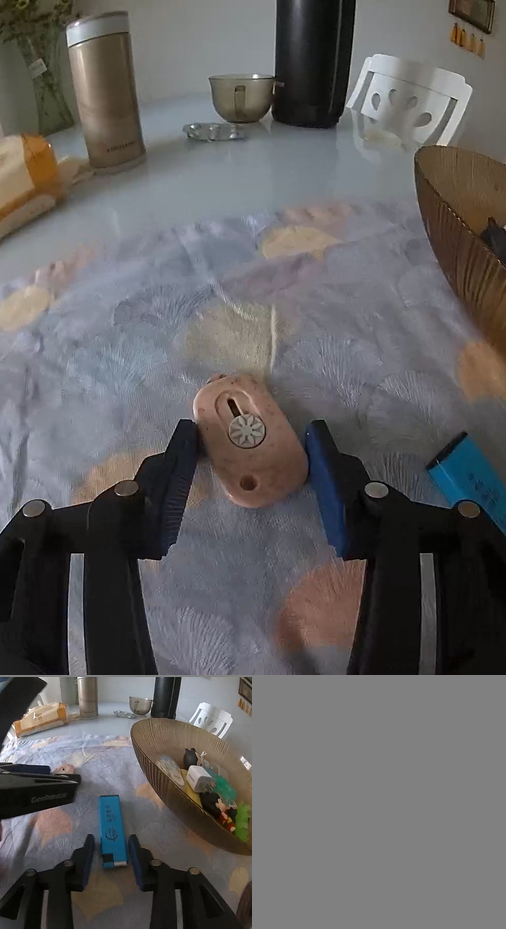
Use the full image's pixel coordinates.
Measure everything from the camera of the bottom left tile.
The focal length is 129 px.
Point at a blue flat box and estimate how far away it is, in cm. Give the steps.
Location: (112, 820)
Endpoints: (100, 832), (124, 830)
Span in the image = sqrt((124 - 100)^2 + (832 - 830)^2) = 24 px
Real span ≈ 2.3 cm
Depth = focal length * real span / span in the image = 129 * 2.3 / 24 = 12.4 cm
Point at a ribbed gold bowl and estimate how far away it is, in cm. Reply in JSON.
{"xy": [161, 741], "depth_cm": 18.9}
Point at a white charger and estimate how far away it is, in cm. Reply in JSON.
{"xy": [197, 777], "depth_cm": 13.3}
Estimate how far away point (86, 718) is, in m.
0.380
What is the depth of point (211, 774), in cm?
15.5
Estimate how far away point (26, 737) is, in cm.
31.5
